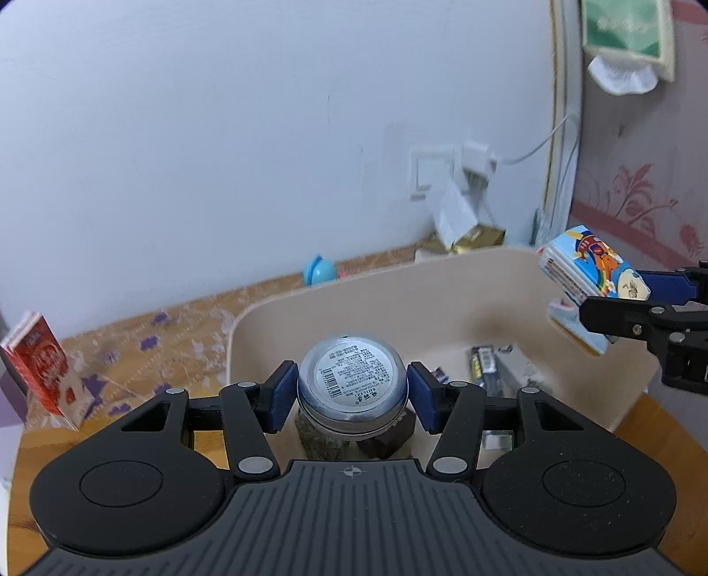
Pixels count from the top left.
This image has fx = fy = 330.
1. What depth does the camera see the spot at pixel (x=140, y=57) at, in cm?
28.0 cm, roughly.
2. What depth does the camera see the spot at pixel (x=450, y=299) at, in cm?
31.4 cm, roughly.
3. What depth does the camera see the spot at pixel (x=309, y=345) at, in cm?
27.8 cm, roughly.
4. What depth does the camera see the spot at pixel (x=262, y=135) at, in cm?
40.8 cm, roughly.
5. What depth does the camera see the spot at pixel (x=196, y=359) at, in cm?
36.1 cm, roughly.
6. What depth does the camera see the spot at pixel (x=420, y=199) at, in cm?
55.5 cm, roughly.
